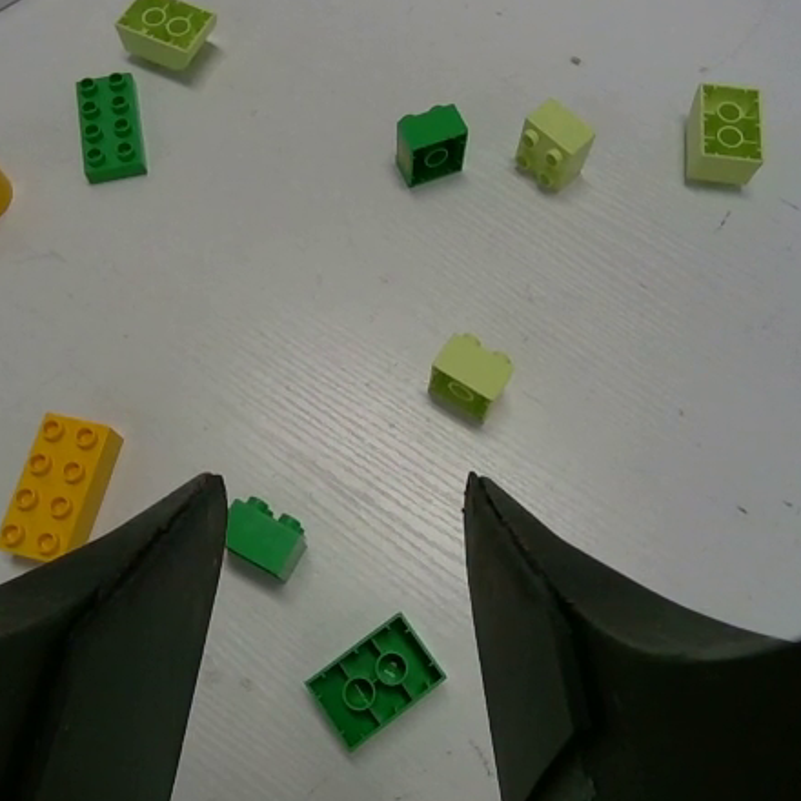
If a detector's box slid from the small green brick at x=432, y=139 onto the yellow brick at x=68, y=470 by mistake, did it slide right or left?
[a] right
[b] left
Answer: b
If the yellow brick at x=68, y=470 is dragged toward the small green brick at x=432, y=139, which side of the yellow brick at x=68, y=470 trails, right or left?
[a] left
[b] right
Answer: a
